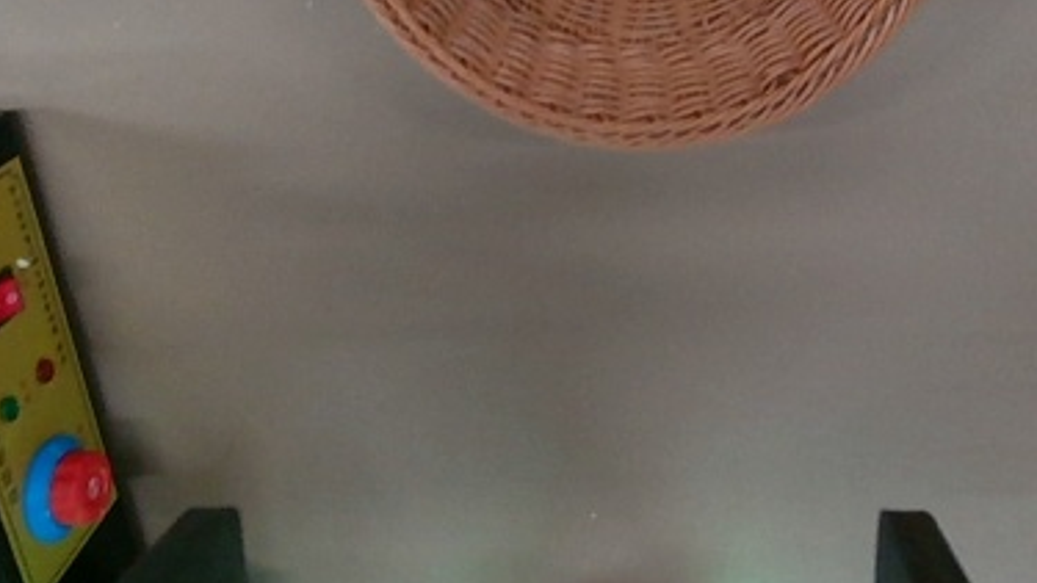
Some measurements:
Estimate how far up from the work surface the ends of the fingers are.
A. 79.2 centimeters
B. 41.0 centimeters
B.
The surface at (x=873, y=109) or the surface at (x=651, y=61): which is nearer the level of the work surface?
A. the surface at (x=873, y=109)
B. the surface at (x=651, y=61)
A.
